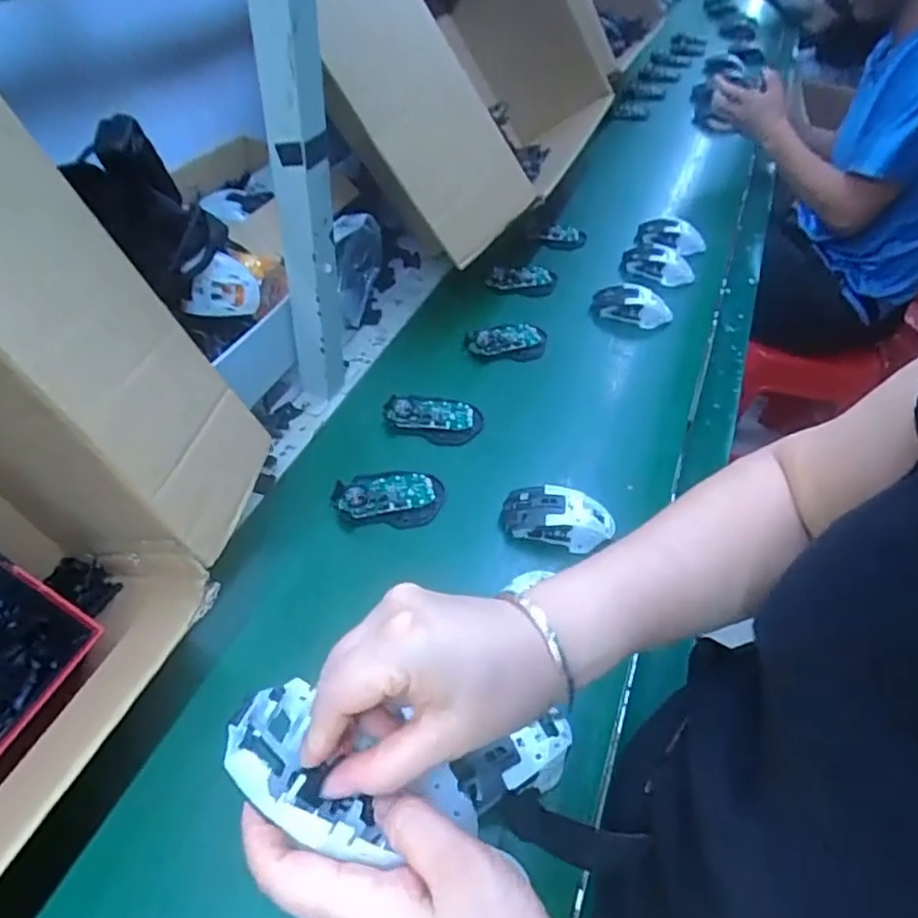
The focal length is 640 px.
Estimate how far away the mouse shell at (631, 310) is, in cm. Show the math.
Opposite edges: (593, 295), (673, 317)
Real size ≈ 12.2 cm
Size in the image = sqrt((673 - 593)^2 + (317 - 295)^2) = 83 px
Depth = focal length * real size / size in the image = 640 * 12.2 / 83 = 94.1 cm
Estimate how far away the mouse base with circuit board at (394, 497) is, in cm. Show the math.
Opposite edges: (331, 498), (443, 498)
Real size ≈ 11.9 cm
Size in the image = 443 - 331 = 112 px
Depth = focal length * real size / size in the image = 640 * 11.9 / 112 = 68.0 cm
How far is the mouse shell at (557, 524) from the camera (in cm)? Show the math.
Opposite edges: (502, 504), (615, 532)
Real size ≈ 12.0 cm
Size in the image = sqrt((615 - 502)^2 + (532 - 504)^2) = 116 px
Depth = focal length * real size / size in the image = 640 * 12.0 / 116 = 66.2 cm
